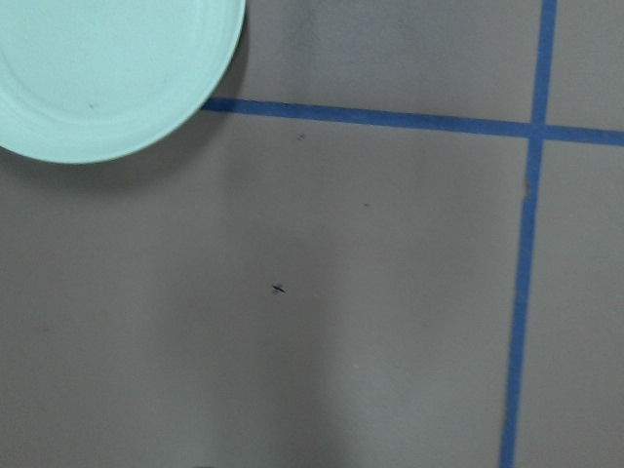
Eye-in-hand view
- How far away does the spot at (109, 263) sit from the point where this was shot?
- 32.5 cm
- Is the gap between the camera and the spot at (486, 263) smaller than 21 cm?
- No
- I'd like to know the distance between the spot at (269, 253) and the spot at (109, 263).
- 11.6 cm
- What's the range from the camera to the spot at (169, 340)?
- 32.4 cm
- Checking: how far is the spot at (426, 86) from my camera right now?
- 31.1 cm
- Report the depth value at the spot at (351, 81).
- 31.4 cm
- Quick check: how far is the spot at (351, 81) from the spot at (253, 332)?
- 19.0 cm
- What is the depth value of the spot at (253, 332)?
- 32.1 cm
